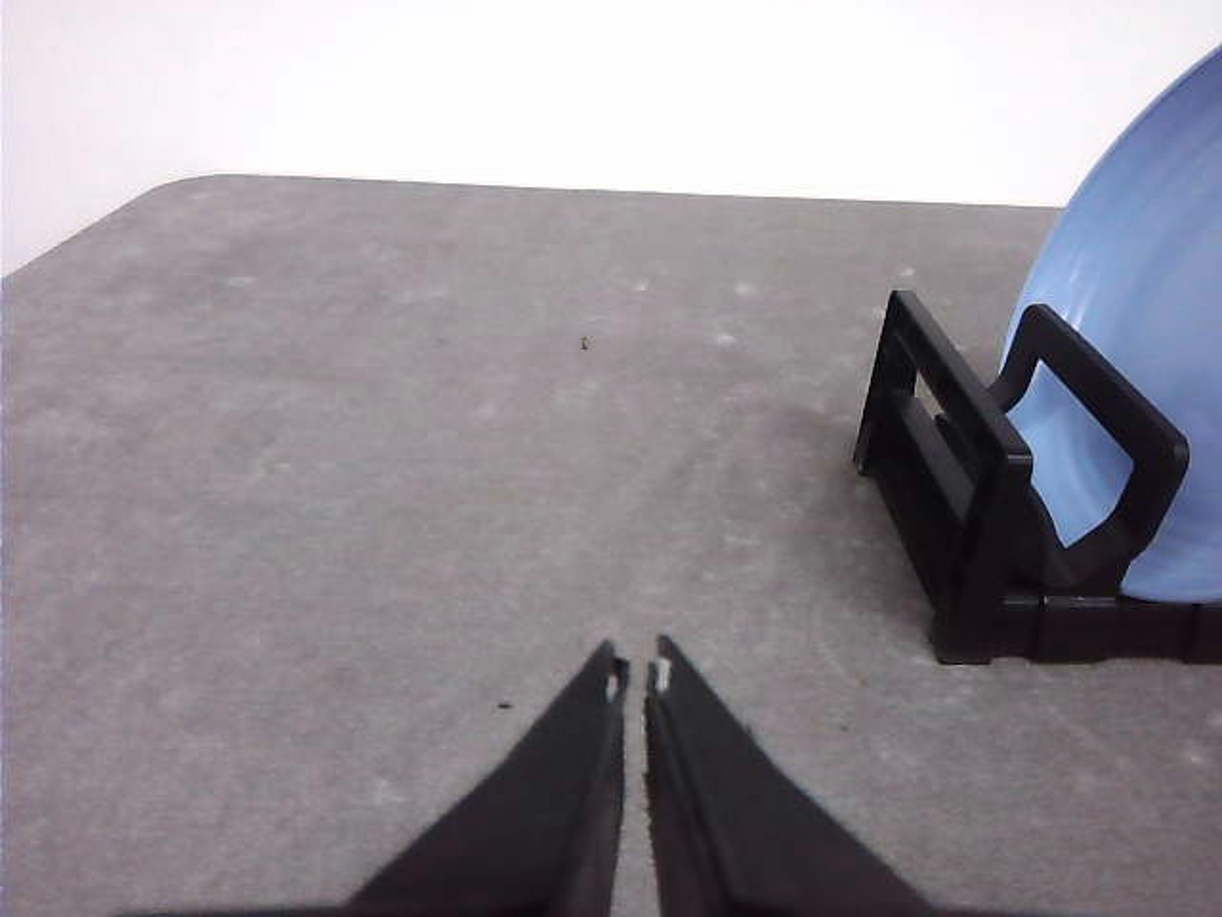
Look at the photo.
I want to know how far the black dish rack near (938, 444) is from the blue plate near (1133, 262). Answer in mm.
121 mm

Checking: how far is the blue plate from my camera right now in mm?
344 mm

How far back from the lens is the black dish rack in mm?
307 mm

